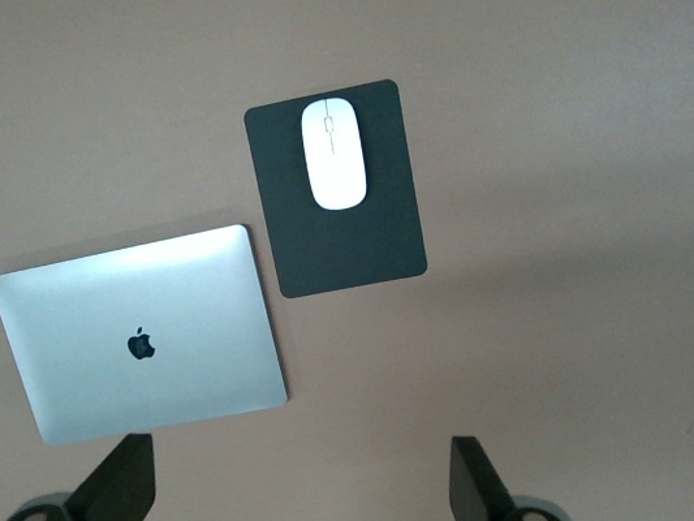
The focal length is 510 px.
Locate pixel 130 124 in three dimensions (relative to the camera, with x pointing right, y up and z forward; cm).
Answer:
(-23.1, 14.5, 53.4)

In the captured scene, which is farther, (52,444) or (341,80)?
(52,444)

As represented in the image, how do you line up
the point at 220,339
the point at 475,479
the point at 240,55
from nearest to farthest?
the point at 475,479
the point at 240,55
the point at 220,339

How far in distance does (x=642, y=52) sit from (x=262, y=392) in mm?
538

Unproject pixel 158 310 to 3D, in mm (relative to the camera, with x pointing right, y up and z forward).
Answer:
(-212, -56, 559)

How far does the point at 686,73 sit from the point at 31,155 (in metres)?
0.692

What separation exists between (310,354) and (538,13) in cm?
42.9

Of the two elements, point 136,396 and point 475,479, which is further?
point 136,396

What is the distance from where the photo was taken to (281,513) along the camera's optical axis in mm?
603

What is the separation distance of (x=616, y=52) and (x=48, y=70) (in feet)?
1.931

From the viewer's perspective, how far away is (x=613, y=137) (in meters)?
0.530

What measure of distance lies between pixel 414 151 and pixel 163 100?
27.1cm

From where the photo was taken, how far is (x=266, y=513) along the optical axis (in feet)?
1.981

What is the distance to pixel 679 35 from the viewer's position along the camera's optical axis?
1.687 feet

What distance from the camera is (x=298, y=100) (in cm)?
52.8

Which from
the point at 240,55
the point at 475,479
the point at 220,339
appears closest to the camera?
the point at 475,479

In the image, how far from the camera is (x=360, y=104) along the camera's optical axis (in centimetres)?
52.8

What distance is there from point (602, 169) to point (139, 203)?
49.6cm

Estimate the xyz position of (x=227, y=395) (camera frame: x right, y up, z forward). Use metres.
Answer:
(-0.138, -0.156, 0.575)

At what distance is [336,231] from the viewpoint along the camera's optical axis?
21.59 inches

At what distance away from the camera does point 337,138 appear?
514mm

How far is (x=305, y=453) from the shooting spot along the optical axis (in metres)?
0.590
